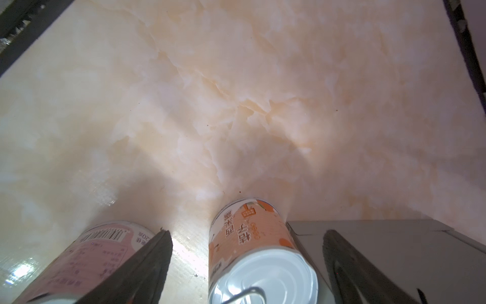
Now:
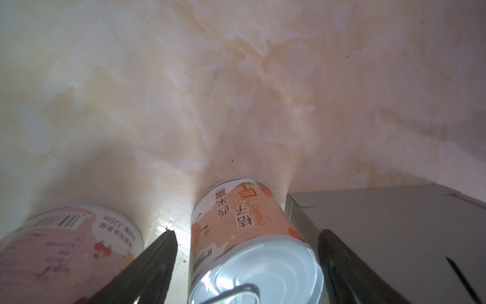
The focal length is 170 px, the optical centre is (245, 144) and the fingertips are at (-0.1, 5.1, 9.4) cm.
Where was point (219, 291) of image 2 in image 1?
[231, 295]
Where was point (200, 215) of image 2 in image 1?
[213, 236]
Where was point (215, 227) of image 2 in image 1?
[223, 244]
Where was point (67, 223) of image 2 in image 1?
[115, 237]
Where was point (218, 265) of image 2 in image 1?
[225, 274]
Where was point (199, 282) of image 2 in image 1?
[212, 289]
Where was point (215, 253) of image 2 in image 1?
[223, 265]
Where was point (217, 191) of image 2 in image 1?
[225, 213]
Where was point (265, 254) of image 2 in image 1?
[263, 263]
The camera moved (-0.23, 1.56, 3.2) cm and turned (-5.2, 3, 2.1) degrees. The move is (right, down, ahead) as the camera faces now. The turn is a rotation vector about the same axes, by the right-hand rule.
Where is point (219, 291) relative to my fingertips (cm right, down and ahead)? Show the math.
Same point in image 1: (231, 295)
Lens distortion: small, but non-square pixels can throw off triangulation
Estimated depth: about 7.9 cm
Right of the camera: about -1.2 cm
Down from the camera: about 6.4 cm
From the fingertips = (right, down, depth) - fingertips = (-1.2, 6.4, 7.9) - (-0.1, 5.1, 9.4) = (-1.1, 1.3, -1.5) cm
Between the fingers? yes
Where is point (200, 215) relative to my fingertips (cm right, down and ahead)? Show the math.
Same point in image 1: (213, 236)
Lens distortion: small
With the camera's turn undone = (213, 236) rotated by (5.2, -3, -2.1) degrees = (208, 219)
Parallax in x = 208 - 200 = 8 px, too small to triangulate
Estimated depth: about 11.3 cm
Right of the camera: about -3.0 cm
Down from the camera: about 4.4 cm
From the fingertips = (right, down, depth) - fingertips = (-3.0, 4.4, 11.3) - (-0.1, 5.1, 9.4) = (-2.9, -0.7, 1.9) cm
Between the fingers? no
